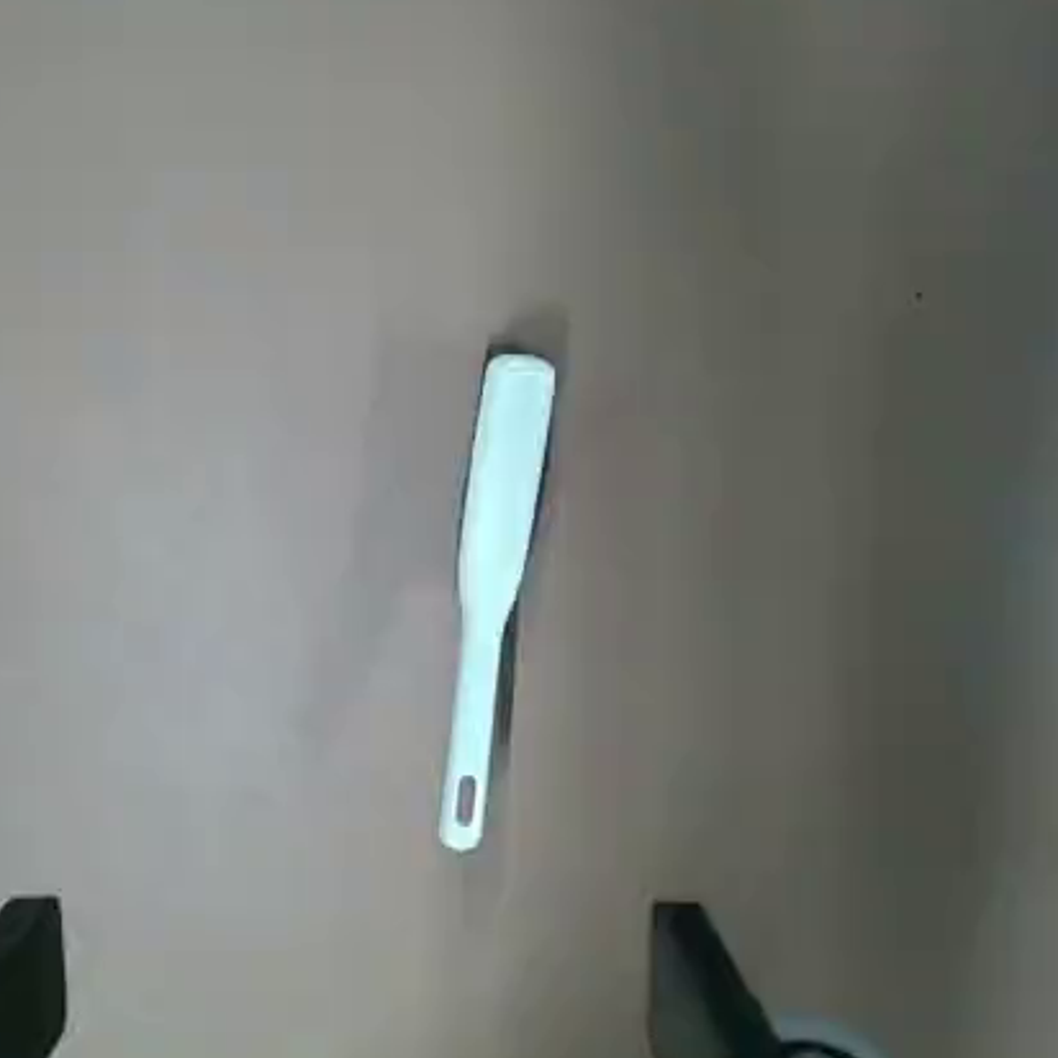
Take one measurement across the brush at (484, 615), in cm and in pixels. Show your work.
Actual size ≈ 27.2 cm
Edge pixels: (449, 845), (524, 355)
Apparent size = √((524 - 449)² + (845 - 355)²) = 496 px
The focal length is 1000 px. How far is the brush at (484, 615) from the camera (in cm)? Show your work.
Depth = focal length · actual size / apparent size = 1000 · 27.2 / 496 = 54.8 cm
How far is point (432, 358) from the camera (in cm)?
58.3
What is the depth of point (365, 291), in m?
0.574
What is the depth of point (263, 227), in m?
0.567
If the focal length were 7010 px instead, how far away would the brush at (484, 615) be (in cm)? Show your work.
Depth = focal length · actual size / apparent size = 7010 · 27.2 / 496 = 384.4 cm
